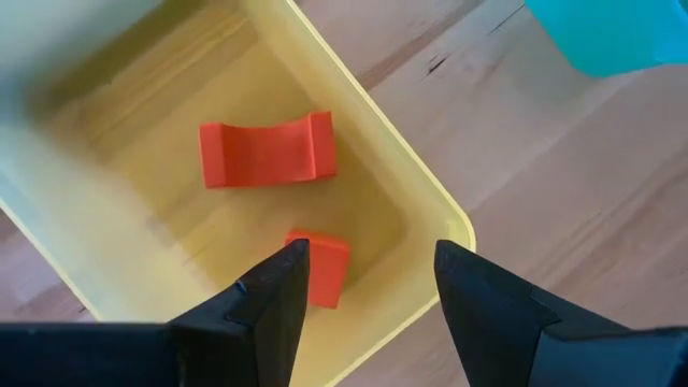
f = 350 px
1. The point at (476, 313) and the point at (486, 92): which is further from the camera?
the point at (486, 92)
